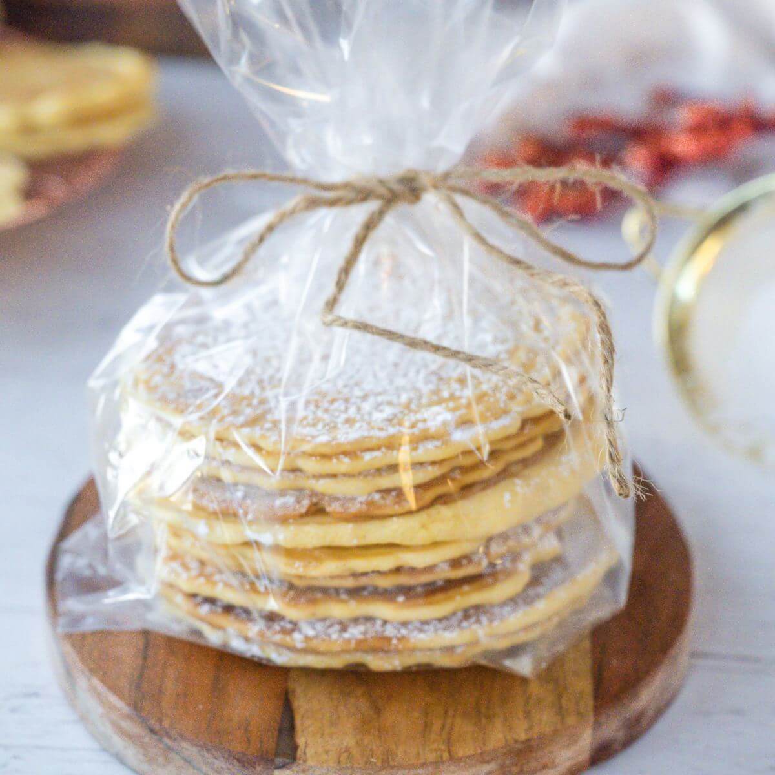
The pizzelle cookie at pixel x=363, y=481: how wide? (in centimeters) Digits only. 12.1
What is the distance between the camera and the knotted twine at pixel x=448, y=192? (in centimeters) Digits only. 39.1
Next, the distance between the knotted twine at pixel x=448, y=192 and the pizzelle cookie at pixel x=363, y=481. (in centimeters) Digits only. 8.2
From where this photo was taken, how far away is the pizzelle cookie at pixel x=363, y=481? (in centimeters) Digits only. 36.6
